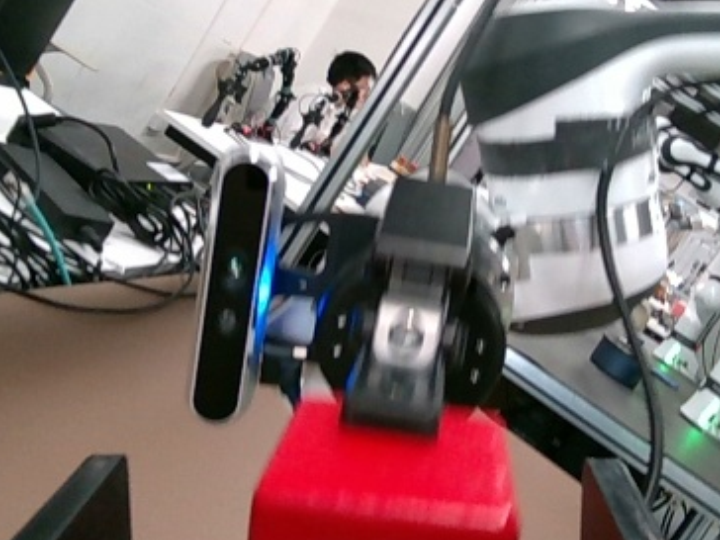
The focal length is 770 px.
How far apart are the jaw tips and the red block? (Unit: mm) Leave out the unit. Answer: 57
